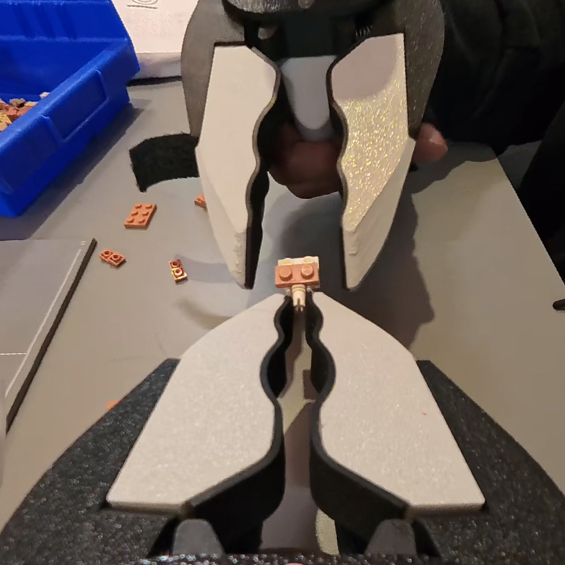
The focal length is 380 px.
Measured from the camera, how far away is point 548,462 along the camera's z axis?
0.15m

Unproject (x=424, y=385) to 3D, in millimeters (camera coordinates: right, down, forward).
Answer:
(33, 24, 83)

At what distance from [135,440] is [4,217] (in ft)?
1.00

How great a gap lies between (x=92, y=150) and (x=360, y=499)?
0.38m

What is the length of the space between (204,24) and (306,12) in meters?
0.04

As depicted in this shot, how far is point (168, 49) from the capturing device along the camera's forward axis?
0.43 m

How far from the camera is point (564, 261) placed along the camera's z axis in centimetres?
24.4

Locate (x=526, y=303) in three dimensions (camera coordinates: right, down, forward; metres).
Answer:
(0.138, 0.014, 0.209)

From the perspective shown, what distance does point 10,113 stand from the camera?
0.38m

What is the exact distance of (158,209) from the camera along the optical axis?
11.61 inches

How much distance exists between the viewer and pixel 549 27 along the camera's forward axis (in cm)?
28.3

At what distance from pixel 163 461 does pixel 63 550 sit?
1.9cm

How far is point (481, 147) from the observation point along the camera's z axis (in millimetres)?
323

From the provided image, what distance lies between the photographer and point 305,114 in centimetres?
18.9

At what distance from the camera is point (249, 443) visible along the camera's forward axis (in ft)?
0.23

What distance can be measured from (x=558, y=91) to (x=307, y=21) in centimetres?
25.2

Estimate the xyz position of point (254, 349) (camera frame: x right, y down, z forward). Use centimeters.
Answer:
(-0.7, 1.8, 9.7)
